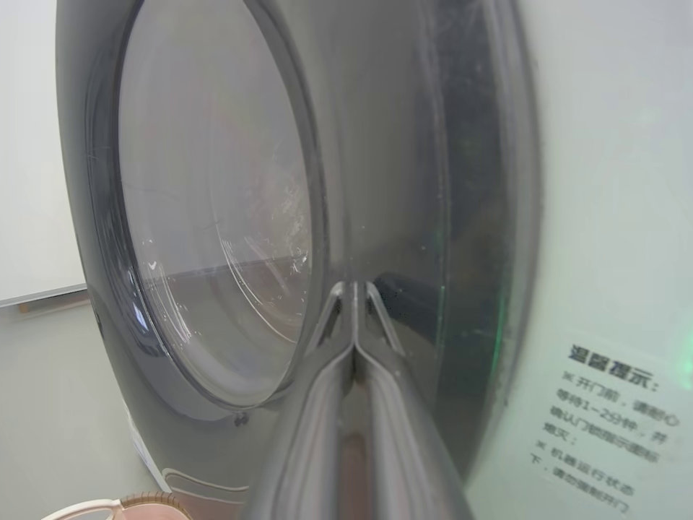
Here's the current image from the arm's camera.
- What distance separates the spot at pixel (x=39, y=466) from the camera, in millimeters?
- The camera is 554 mm from the spot at pixel (x=39, y=466).
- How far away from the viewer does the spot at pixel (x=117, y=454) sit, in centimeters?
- The depth is 59.2 cm.
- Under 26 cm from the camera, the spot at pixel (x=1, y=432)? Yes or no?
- No
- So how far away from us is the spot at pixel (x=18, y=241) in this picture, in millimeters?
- Roughly 835 mm from the viewpoint.
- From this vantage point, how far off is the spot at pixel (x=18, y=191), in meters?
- Around 0.828 m.
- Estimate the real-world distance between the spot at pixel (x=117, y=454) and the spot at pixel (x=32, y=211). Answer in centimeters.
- roughly 65.1 cm
